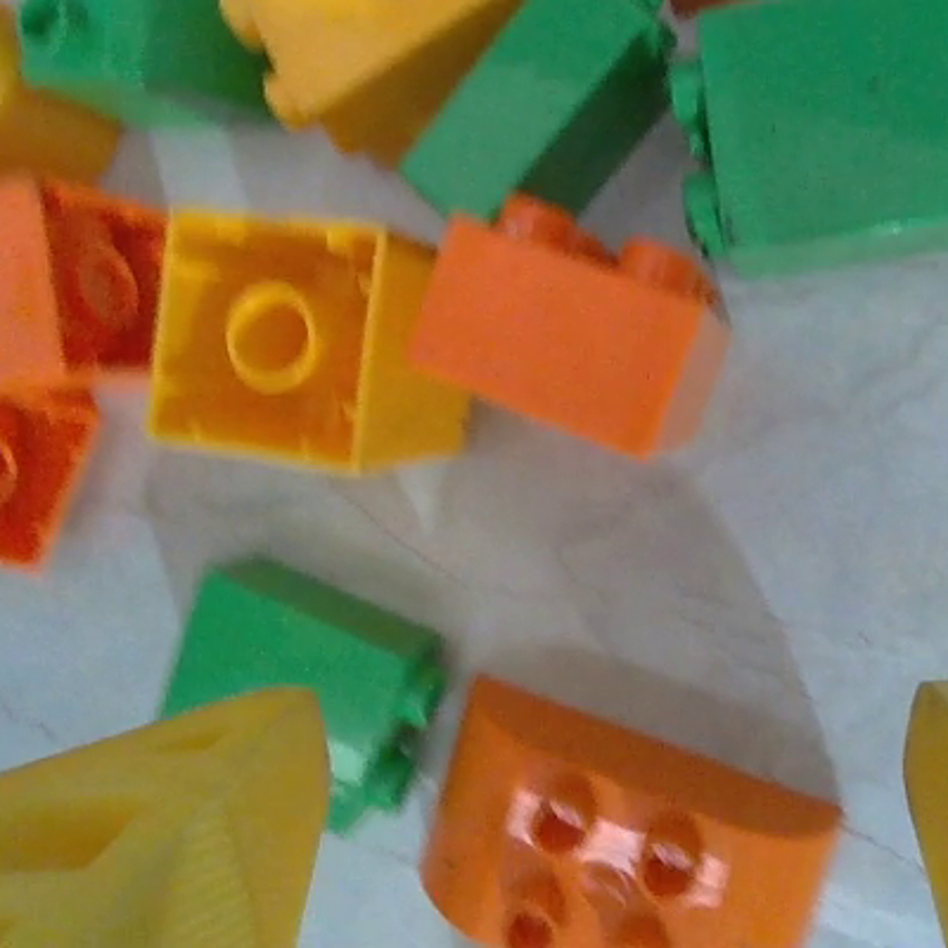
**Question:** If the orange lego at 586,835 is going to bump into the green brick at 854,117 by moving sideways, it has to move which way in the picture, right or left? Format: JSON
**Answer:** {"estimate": "right"}

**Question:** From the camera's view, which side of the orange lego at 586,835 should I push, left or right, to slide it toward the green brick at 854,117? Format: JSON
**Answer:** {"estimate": "left"}

